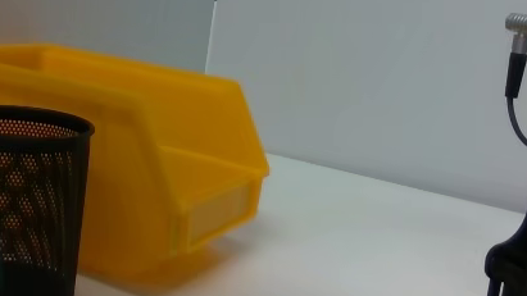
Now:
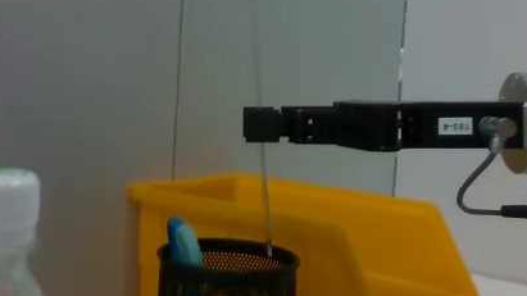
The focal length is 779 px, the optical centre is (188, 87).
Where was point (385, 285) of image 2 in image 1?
[183, 158]
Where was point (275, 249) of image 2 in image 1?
[69, 117]
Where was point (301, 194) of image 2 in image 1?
[109, 67]
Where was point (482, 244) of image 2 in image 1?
[281, 125]
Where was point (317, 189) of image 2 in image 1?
[125, 62]
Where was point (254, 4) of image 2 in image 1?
out of view
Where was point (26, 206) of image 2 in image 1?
out of view
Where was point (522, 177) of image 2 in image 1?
[323, 64]
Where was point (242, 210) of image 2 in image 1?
[41, 78]
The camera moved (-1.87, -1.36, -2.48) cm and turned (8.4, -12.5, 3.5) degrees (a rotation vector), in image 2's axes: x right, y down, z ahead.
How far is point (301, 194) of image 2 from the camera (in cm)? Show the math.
Same point in image 1: (109, 67)
Lens distortion: small
Corrected for the turn = (109, 67) rotated by (-8.4, 12.5, -3.5) degrees = (282, 182)
Disparity in x = 282 − 301 = -19 px
Pixels from centre = 282 − 188 = 94 px
Depth = (focal length × move right − pixels from centre × move ahead) / disparity = (779 × (-1.87) − 94 × (-2.48)) / (-19) = (-1456.73 − (-233.12)) / (-19) = -1223.61 / (-19) = 64.4 cm
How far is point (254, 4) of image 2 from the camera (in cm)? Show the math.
Same point in image 1: out of view, so can't triangulate
Estimated depth ≈ 70.4 cm
